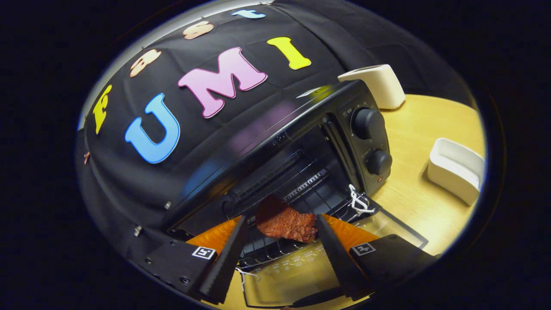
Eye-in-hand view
### Of pixel column 292, row 235 and pixel column 387, row 132, which sits deeper in the scene?
Pixel column 387, row 132

### Can you measure pixel column 252, row 63 to pixel column 174, row 150?
Approx. 23.7 inches

### Between pixel column 200, row 154 and pixel column 341, row 65, how much farther out is the latter?
Approx. 3.7 inches

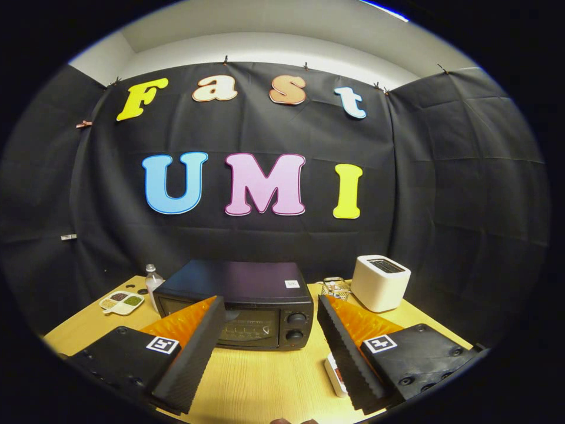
### Of the oven near column 242, row 309 and the white divided tray near column 122, row 302, which sits deeper in the scene?
The white divided tray

### Can you measure the white toaster near column 380, row 282 to pixel column 175, row 344?
Approx. 22.6 inches

### Between the white toaster near column 380, row 282 and pixel column 404, row 258, how much farther out is the latter?
Approx. 18.5 inches

